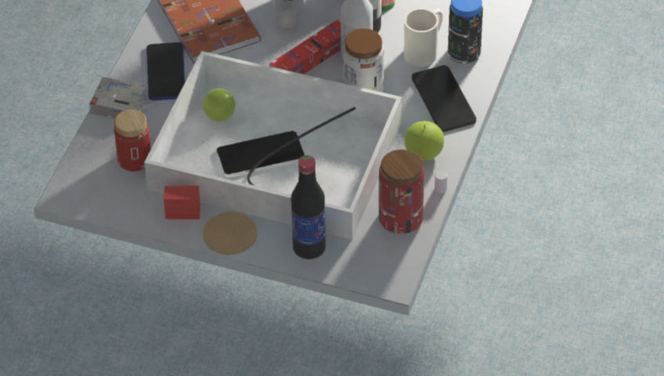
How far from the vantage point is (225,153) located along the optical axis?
14.139 ft

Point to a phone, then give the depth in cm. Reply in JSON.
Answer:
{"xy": [443, 98], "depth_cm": 440.0}

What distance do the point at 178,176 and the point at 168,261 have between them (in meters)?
1.075

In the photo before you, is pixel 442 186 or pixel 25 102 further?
pixel 25 102

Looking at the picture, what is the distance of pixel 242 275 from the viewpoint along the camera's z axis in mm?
5234

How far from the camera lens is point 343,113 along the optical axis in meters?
4.319

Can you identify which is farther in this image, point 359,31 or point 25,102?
point 25,102

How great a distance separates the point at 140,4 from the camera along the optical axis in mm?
5818

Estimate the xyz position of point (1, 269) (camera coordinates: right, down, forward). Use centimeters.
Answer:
(-75.6, 18.7, 525.2)

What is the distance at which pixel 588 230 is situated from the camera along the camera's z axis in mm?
5310

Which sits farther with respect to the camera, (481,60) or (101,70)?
(101,70)

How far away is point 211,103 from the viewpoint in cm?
433.1

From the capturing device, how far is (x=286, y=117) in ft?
14.365

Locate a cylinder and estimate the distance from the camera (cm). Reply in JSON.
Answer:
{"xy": [441, 182], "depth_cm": 422.8}

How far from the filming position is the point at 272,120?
4375 millimetres

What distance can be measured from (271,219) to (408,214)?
10.20 inches

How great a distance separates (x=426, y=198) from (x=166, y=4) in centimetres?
70.9

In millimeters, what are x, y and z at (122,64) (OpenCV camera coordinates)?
(-408, -240, 4481)

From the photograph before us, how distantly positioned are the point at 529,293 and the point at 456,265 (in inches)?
7.21
